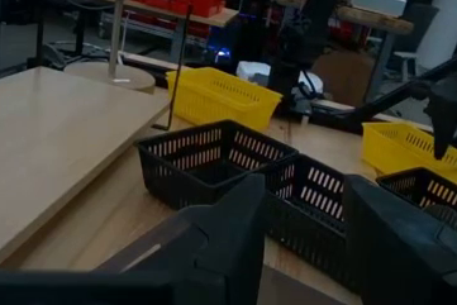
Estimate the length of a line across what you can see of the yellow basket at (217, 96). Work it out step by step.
Actual size ≈ 15.3 cm
Opposite edges: (177, 90), (274, 110)
Size in the image = sqrt((274 - 177)^2 + (110 - 90)^2) = 99 px
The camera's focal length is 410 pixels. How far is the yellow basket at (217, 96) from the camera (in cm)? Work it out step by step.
Depth = focal length * actual size / size in the image = 410 * 15.3 / 99 = 63.4 cm
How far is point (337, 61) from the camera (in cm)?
266.2
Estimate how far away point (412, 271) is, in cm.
6.7
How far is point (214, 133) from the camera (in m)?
0.53
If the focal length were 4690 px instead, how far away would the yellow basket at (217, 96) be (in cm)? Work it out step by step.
Depth = focal length * actual size / size in the image = 4690 * 15.3 / 99 = 724.8 cm
